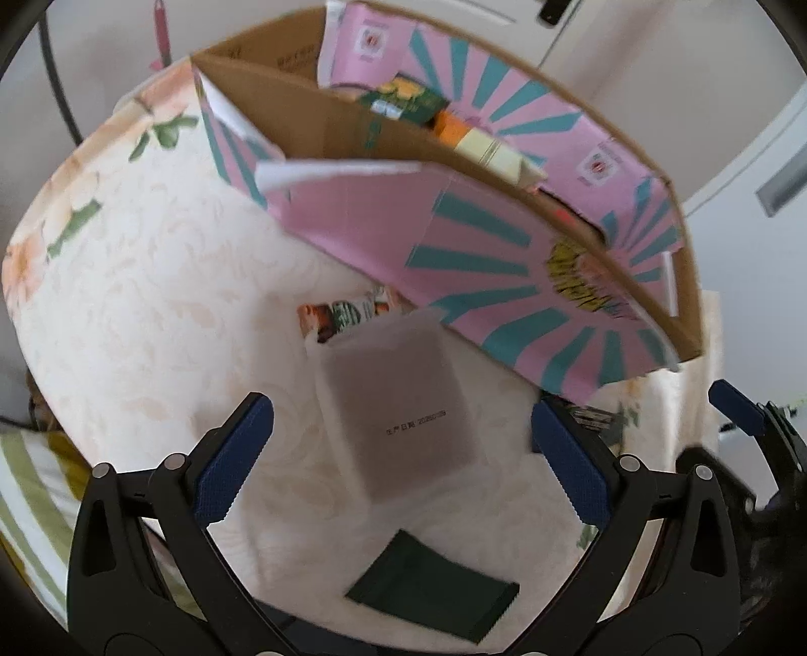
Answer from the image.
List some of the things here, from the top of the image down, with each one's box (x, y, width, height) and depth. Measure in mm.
green snack packet: [358, 74, 91, 52]; 186 mm
small snack wrapper: [433, 111, 114, 82]; 177 mm
small snack wrapper: [297, 286, 113, 57]; 161 mm

